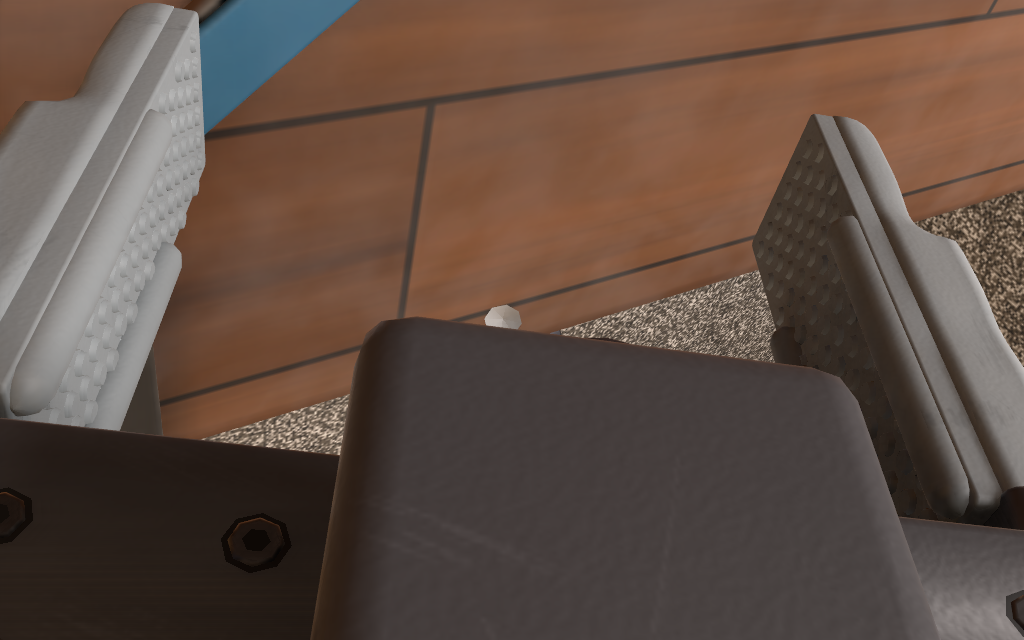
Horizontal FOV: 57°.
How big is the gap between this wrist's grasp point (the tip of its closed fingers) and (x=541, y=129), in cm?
9.7

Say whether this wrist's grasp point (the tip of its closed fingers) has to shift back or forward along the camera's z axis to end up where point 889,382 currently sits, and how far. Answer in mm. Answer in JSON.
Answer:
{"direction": "back", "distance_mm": 43}

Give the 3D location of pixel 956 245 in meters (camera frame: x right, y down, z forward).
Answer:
(0.061, -0.010, 0.131)

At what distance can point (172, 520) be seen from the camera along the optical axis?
0.07 meters

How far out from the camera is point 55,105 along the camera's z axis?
11.6 cm

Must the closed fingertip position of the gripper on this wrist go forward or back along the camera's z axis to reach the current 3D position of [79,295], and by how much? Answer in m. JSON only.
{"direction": "back", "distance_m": 0.059}

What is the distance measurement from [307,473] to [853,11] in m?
0.26

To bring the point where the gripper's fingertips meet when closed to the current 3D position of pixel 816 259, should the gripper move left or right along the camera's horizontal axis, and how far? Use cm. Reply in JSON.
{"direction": "right", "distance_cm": 4.7}

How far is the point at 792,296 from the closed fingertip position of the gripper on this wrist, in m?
0.05

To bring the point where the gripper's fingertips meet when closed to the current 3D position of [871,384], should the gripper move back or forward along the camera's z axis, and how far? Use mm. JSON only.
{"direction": "back", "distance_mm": 34}

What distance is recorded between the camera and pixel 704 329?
2.00m

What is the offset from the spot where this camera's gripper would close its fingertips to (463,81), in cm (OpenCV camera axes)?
(-1.0, -2.7, 6.9)

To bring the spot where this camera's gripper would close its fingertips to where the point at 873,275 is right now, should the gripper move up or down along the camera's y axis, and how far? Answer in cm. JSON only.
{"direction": "down", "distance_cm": 2.4}

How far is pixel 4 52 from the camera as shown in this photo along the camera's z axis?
16.6 centimetres

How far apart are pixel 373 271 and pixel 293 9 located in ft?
0.28

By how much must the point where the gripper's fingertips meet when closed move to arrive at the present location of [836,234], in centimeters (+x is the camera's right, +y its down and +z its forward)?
(4.6, 1.8, -2.4)

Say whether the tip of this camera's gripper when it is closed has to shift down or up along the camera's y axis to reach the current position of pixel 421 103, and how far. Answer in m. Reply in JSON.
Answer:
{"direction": "up", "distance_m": 0.021}

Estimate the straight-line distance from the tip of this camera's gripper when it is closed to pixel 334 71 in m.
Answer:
0.07

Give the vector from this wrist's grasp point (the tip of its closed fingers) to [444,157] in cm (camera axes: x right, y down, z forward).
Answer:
(-1.5, -1.1, 8.3)
